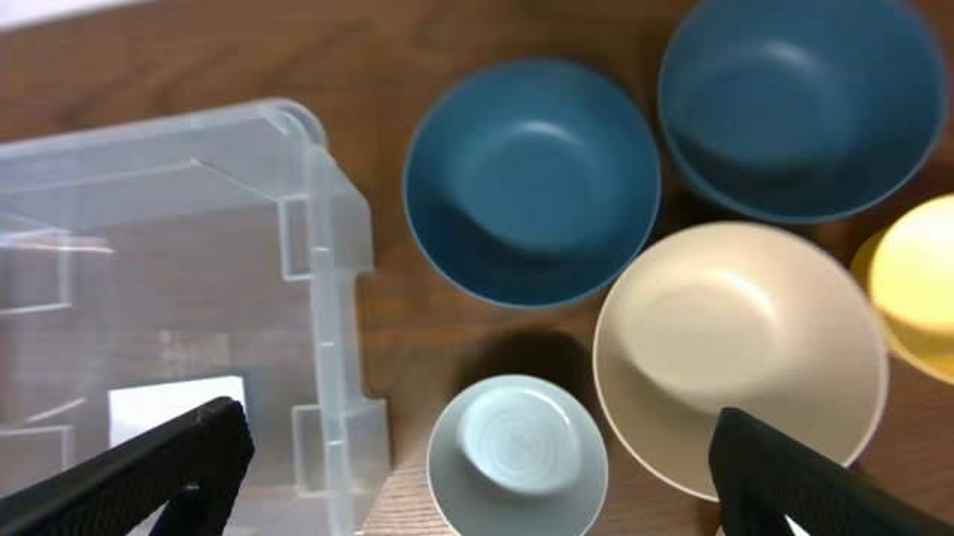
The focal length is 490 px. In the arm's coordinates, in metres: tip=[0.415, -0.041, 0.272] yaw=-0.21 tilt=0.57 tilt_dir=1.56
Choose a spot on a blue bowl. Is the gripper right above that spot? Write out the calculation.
Blue bowl: at (534, 185)
Where the gripper would land: (520, 359)
Gap right in the picture: about 0.012 m
Gap up in the picture: about 0.136 m
Picture right, in the arm's axes = (cos(yaw), sin(yaw)) = (cos(-0.21), sin(-0.21)) = (0.978, -0.208)
Picture up, in the arm's axes = (-sin(yaw), cos(yaw)) = (0.208, 0.978)
Move = gap right * picture right + gap up * picture up = 0.012 * (0.978, -0.208) + 0.136 * (0.208, 0.978) = (0.040, 0.131) m
Target = tip + move = (0.415, -0.041) + (0.040, 0.131) = (0.455, 0.090) m
Length of the move = sqrt(0.040^2 + 0.131^2) = 0.137 m
Lined up (within 0.02 m)? 0.137 >= 0.02, so no
